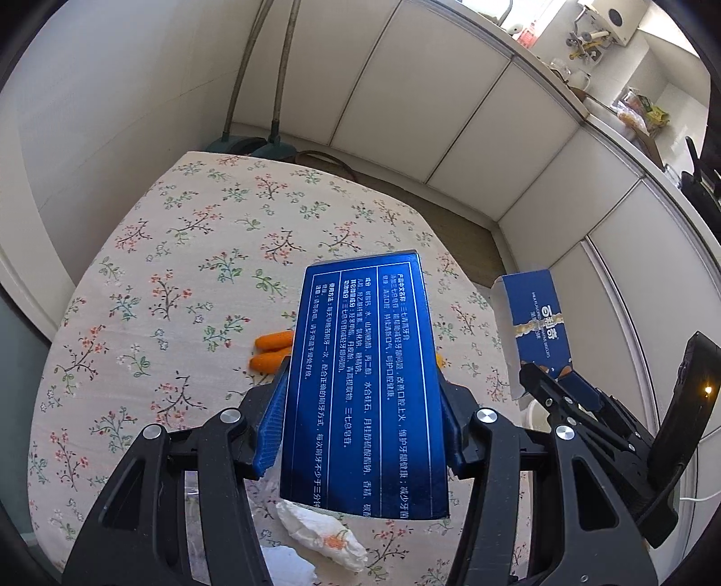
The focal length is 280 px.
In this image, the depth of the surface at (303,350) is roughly 11.2 centimetres.
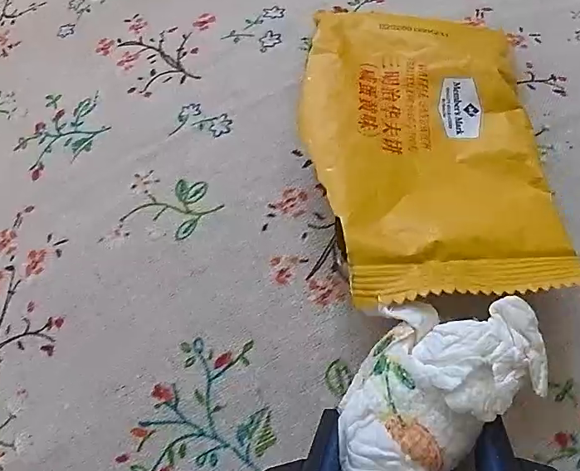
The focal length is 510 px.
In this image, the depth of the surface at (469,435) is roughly 10.1 centimetres.
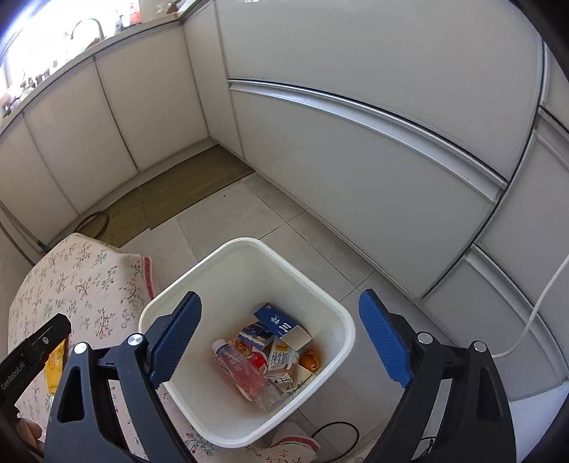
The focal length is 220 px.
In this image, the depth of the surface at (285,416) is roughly 16.5 centimetres.
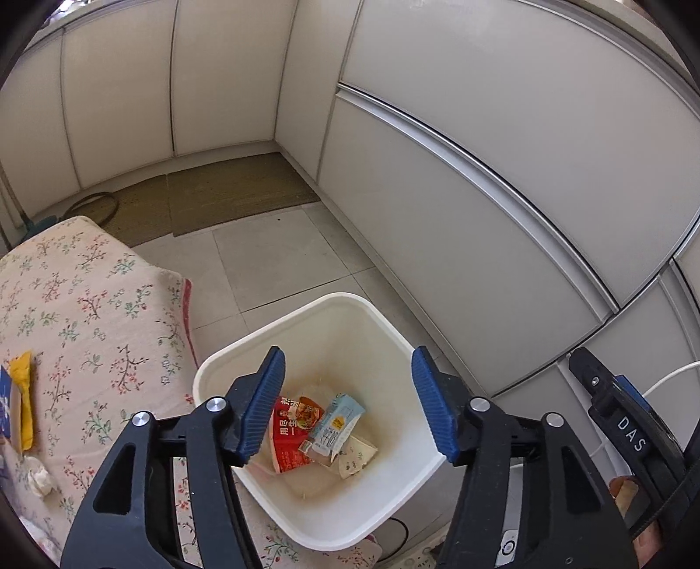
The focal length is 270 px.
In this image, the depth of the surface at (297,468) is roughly 37.9 centimetres.
